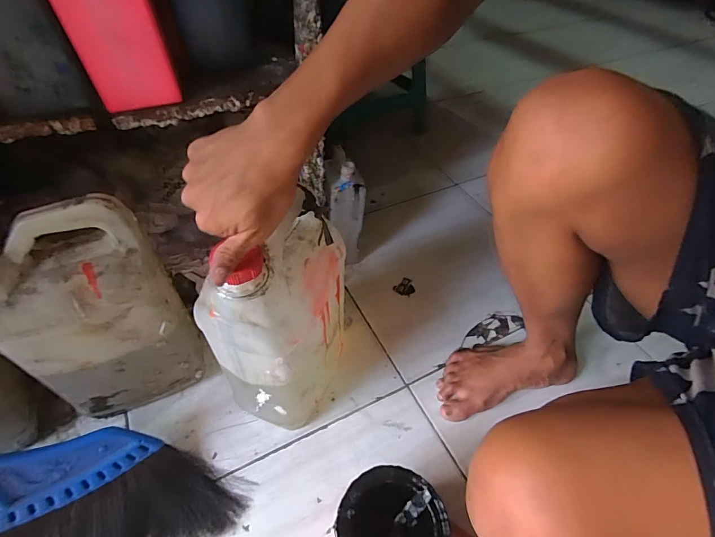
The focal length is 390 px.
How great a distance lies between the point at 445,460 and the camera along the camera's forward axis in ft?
1.83

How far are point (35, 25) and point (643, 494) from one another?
0.66 meters

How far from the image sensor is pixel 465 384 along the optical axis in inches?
23.98

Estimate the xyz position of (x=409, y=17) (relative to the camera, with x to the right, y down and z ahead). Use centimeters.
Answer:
(4.1, -20.0, 31.3)

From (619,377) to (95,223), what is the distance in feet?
2.57

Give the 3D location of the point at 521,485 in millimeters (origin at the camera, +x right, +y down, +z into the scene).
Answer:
(109, 145, 263)

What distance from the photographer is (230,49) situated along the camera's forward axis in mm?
577

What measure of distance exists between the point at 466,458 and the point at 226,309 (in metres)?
0.41

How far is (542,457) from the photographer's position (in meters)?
0.27

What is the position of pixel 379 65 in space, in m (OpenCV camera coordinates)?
(0.018, -0.169, 0.327)

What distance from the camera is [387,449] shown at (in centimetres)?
57.0

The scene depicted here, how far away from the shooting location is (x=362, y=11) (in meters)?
0.31

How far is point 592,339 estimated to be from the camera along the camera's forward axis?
69.8 centimetres

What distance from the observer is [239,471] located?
0.54 m

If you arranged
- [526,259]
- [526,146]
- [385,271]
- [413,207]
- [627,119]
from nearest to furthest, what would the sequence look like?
[627,119], [526,146], [526,259], [385,271], [413,207]

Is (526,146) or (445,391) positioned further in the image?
(445,391)

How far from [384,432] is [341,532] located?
20.8cm

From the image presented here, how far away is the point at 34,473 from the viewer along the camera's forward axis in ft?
1.49

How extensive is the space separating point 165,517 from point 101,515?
76 mm

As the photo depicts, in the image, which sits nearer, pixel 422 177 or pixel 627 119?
pixel 627 119

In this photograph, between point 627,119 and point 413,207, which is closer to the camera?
point 627,119

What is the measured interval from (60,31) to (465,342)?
692 millimetres

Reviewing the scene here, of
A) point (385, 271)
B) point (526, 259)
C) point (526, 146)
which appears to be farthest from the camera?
point (385, 271)
